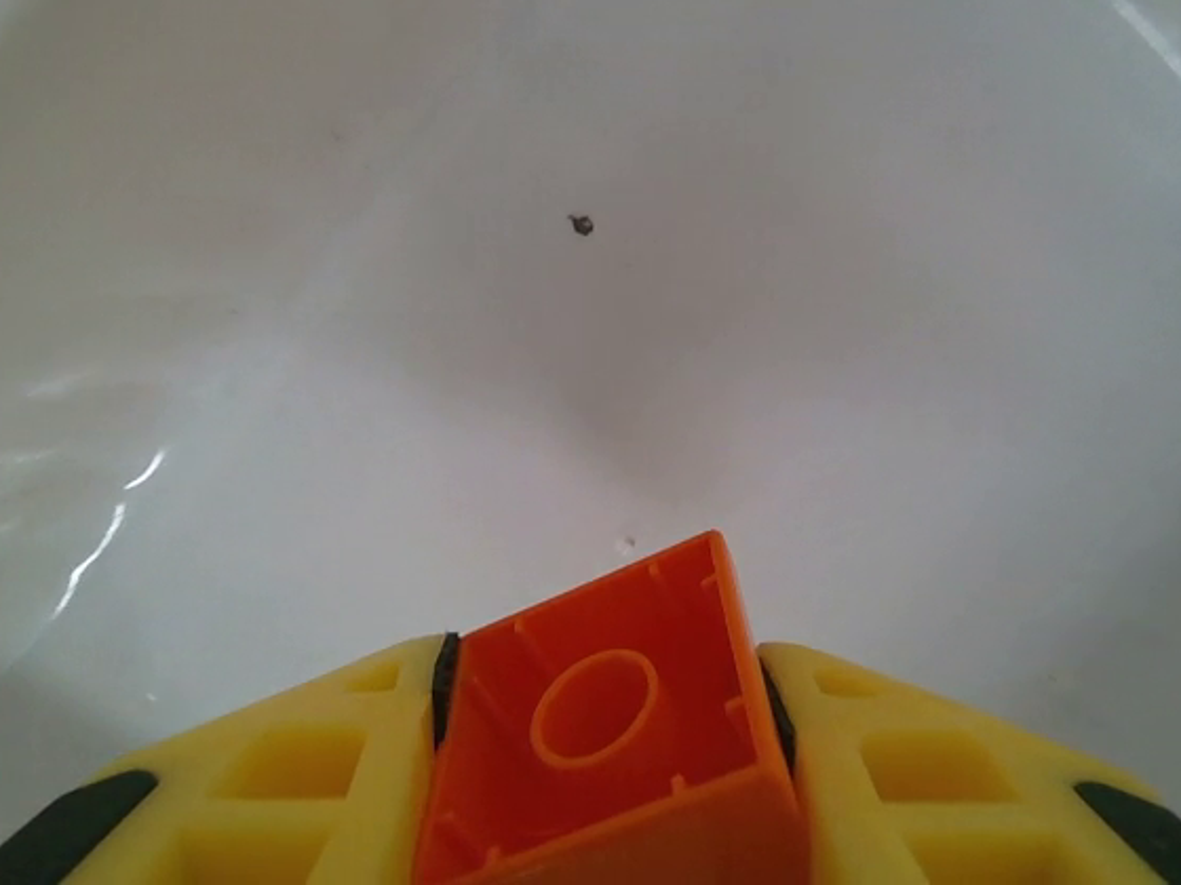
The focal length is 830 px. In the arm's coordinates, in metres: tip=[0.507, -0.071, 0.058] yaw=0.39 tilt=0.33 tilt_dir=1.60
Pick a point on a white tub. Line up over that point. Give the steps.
White tub: at (916, 315)
Spot straight below the gripper: (609, 688)
Gap right in the picture ≈ 0.051 m
Gap up in the picture ≈ 0.038 m
Picture right, in the arm's axes = (cos(yaw), sin(yaw)) = (cos(0.39), sin(0.39)) = (0.925, 0.380)
Picture up, in the arm's axes = (-sin(yaw), cos(yaw)) = (-0.380, 0.925)
Move = gap right × picture right + gap up × picture up = 0.051 × (0.925, 0.380) + 0.038 × (-0.380, 0.925) = (0.033, 0.055) m
New position = tip + move = (0.507, -0.071) + (0.033, 0.055) = (0.540, -0.016) m
Length of the move = √(0.033² + 0.055²) = 0.064 m
Lined up before the move (within 0.02 m)? 0.064 ≥ 0.02, so no
